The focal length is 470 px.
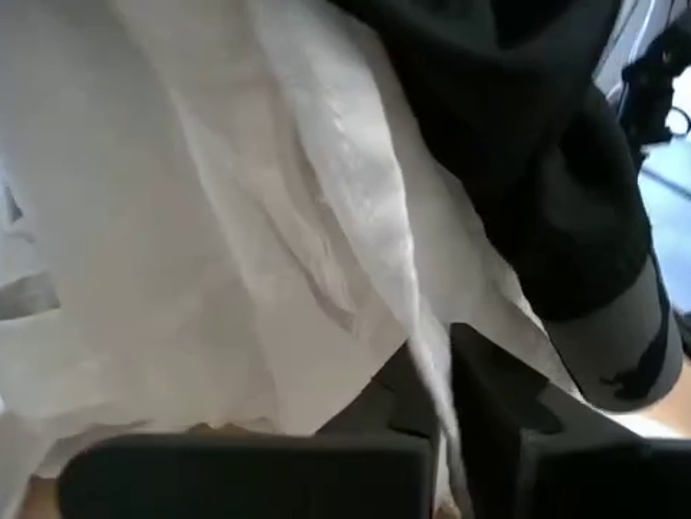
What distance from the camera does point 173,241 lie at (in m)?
0.146

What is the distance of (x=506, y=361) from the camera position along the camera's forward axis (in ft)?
0.259

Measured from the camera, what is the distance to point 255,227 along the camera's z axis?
0.436 ft

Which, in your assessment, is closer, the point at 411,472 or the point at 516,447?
the point at 411,472

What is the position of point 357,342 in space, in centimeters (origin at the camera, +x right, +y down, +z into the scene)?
(0.4, 2.3, 12.9)

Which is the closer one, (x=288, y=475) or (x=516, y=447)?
(x=288, y=475)

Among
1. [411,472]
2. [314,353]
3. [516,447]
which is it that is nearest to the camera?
[411,472]

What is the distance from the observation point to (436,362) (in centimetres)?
8.2

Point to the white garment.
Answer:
(382, 238)

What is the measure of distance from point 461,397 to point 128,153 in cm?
11.8

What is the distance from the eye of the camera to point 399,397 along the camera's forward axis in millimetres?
68

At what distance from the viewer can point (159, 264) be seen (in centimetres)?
15.0

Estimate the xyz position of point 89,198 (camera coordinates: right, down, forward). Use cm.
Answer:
(-7.6, -1.8, 14.7)

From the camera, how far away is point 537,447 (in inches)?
2.09

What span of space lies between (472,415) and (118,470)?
0.189 ft

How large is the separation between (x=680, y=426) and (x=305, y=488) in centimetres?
33.2

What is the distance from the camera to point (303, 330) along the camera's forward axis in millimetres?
136

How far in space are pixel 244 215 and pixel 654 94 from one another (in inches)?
25.77
